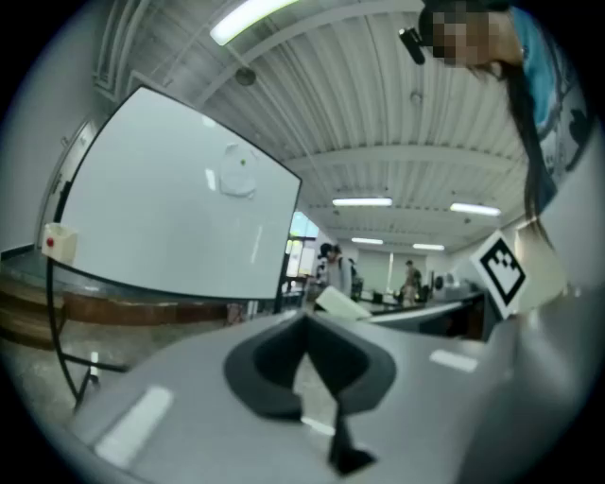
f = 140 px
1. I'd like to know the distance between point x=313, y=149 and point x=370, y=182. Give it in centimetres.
Roughly 134.7 centimetres
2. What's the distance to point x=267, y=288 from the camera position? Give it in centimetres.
Roughly 85.2 centimetres
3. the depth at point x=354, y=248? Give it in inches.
Roughly 185.3 inches
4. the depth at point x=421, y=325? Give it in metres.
Roughly 0.081 metres
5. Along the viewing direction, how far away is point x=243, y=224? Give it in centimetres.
Roughly 73.6 centimetres
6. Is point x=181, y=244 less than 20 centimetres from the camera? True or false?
False
